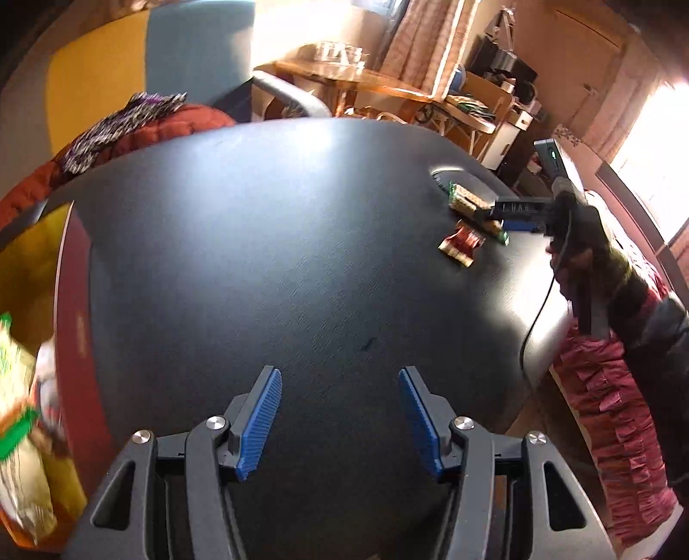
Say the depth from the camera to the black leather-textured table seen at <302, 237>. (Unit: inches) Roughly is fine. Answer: Approximately 9 inches
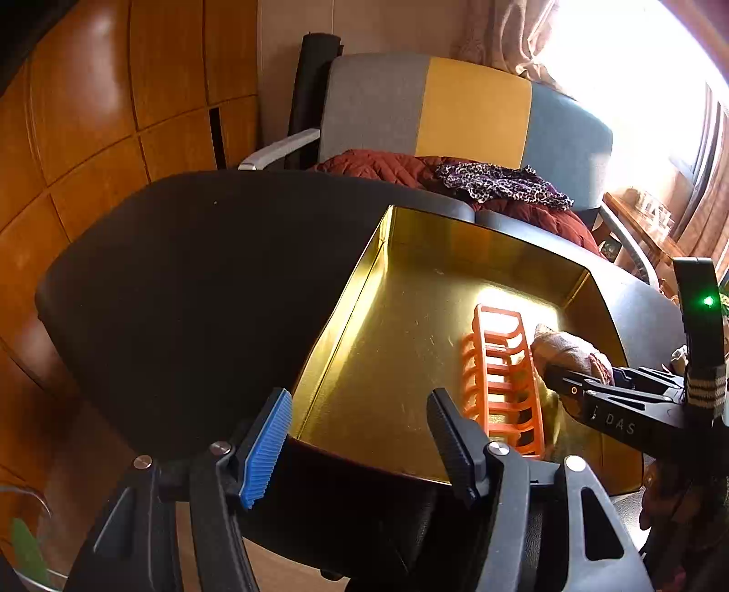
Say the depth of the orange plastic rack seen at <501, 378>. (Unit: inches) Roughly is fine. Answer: Approximately 8 inches
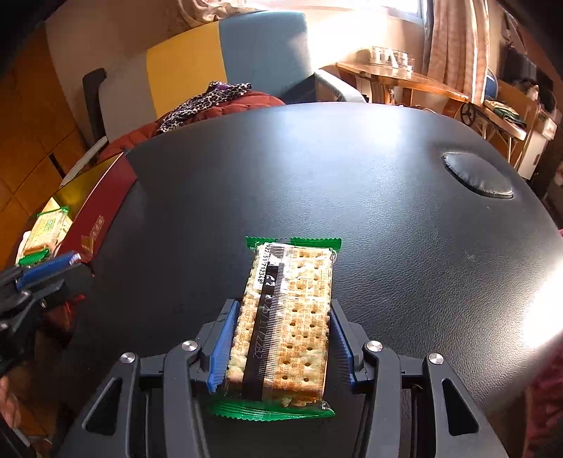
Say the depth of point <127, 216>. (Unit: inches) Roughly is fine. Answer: Approximately 9 inches
